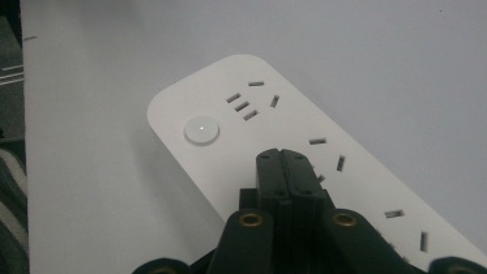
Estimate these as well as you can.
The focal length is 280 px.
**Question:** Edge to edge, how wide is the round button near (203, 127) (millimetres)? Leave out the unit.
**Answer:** 15

